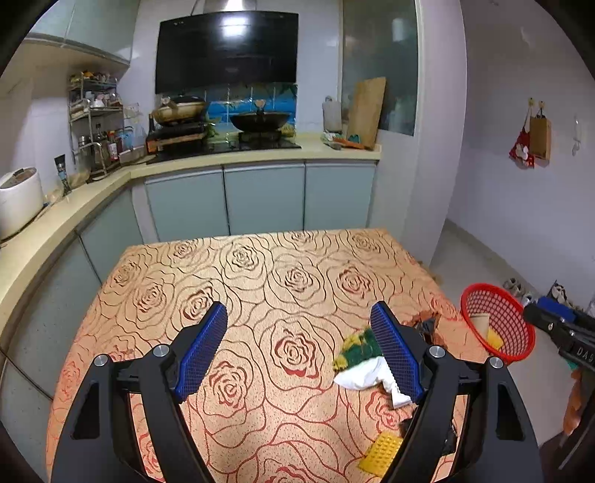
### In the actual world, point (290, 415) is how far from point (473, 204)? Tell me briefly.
roughly 240.7 centimetres

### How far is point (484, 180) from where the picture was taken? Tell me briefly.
Approximately 154.4 centimetres.

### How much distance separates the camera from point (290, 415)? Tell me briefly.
Approximately 19.7 centimetres.

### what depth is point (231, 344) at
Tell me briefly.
27.4 centimetres, roughly.

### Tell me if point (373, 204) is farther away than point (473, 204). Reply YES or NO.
NO

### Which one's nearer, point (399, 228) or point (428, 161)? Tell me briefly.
Point (428, 161) is the nearer one.

